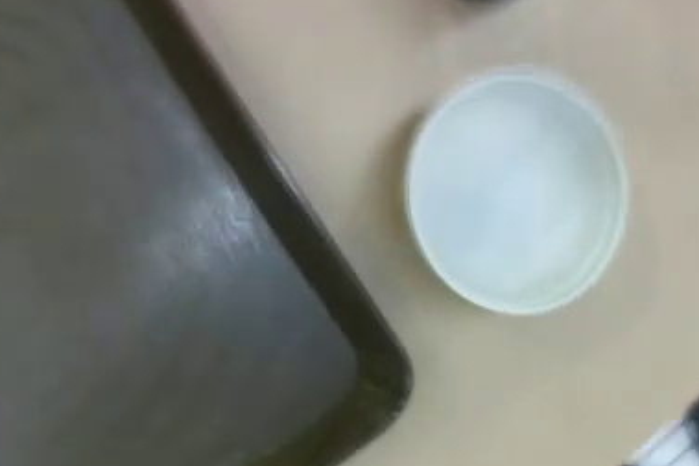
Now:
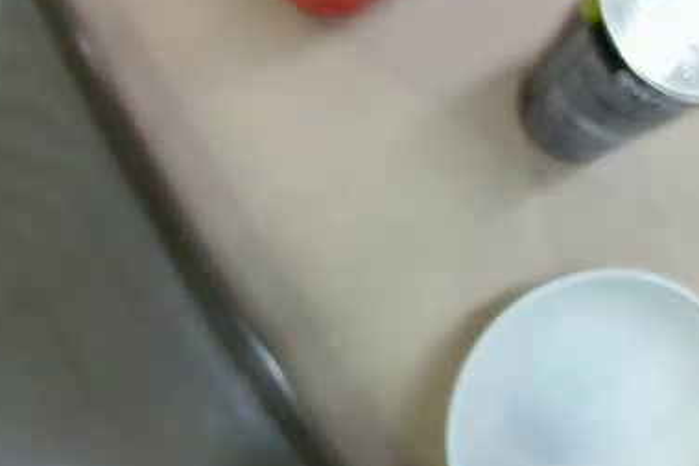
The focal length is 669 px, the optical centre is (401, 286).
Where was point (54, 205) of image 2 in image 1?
[67, 21]
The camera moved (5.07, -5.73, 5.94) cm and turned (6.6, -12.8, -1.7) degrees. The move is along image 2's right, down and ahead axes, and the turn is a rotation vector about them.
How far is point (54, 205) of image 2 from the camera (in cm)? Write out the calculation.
In image 1: (67, 21)
Lens distortion: too large to triangulate
Depth by eye: about 23.4 cm
